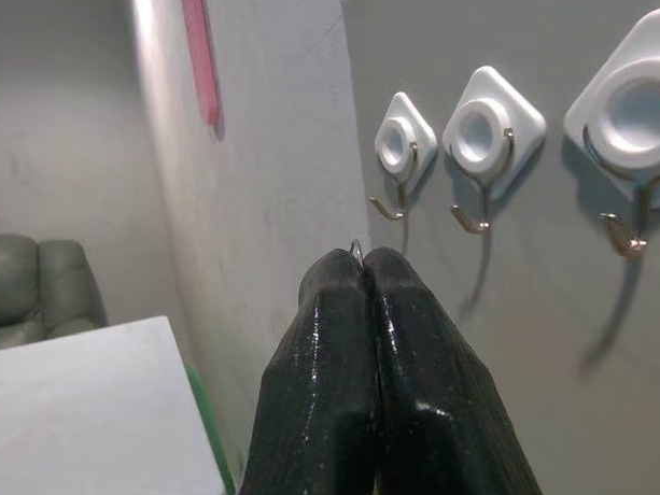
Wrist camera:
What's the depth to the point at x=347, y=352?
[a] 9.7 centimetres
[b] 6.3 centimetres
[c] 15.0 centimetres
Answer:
b
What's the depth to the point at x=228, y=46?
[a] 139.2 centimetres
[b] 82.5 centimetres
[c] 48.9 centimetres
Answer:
c
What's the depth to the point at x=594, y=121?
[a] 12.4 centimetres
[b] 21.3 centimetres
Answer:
a
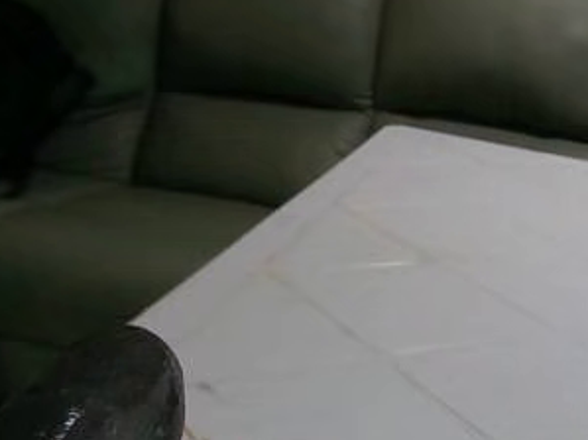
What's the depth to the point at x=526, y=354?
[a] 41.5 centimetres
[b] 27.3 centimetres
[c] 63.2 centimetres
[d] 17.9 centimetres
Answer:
a
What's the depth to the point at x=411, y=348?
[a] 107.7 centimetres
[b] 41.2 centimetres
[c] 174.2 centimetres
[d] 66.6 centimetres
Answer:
b
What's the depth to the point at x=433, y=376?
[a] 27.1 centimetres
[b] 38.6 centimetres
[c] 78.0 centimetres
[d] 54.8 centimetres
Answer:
b
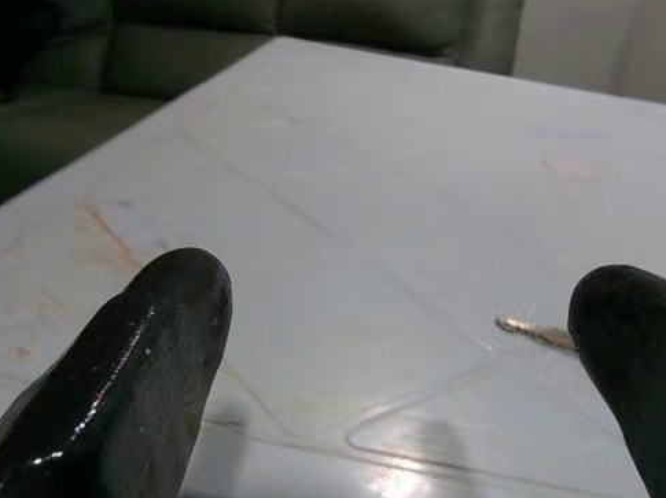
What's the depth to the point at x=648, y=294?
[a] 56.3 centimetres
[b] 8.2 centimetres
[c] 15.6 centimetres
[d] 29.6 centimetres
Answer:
b
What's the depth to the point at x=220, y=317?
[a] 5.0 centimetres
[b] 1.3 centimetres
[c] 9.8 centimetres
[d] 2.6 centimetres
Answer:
c
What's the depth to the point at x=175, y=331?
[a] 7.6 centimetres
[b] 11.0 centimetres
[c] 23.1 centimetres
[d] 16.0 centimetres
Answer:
a
